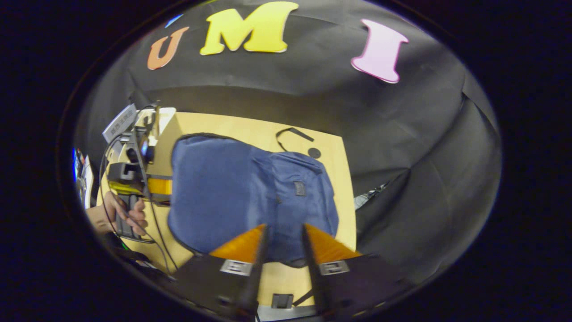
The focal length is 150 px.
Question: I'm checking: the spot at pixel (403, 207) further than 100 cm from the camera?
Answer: no

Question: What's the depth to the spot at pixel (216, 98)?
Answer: approx. 52.7 cm

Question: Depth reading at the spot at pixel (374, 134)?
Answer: approx. 54.7 cm

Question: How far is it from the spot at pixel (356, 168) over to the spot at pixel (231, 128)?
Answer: approx. 70.3 cm

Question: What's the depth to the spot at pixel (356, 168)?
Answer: approx. 78.0 cm

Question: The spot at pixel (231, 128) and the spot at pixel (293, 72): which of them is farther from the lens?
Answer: the spot at pixel (231, 128)

